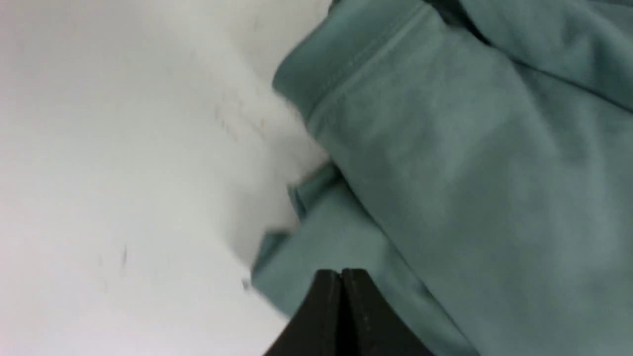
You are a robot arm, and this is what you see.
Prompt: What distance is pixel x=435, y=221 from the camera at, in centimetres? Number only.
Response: 19.4

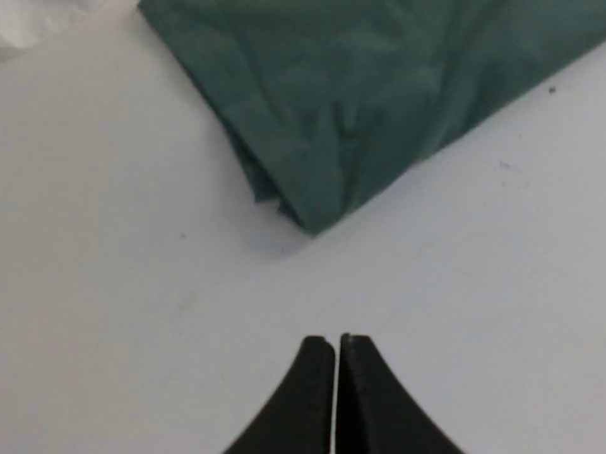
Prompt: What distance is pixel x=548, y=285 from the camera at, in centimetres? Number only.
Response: 35.0

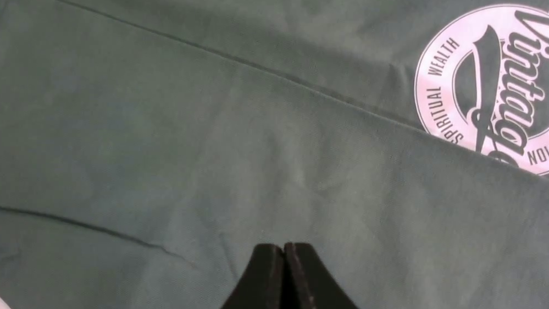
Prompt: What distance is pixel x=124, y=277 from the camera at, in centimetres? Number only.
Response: 24.6

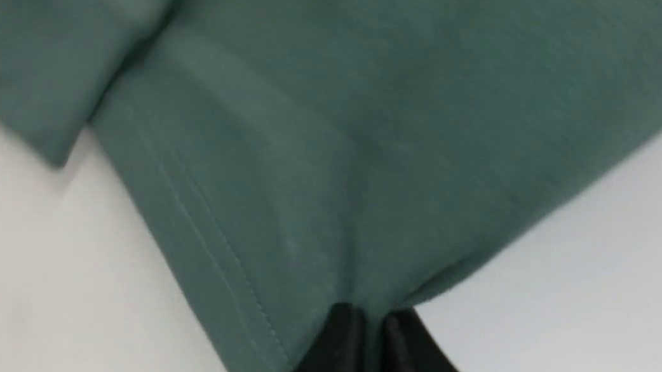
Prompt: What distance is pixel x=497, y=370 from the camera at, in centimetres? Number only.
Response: 15.6

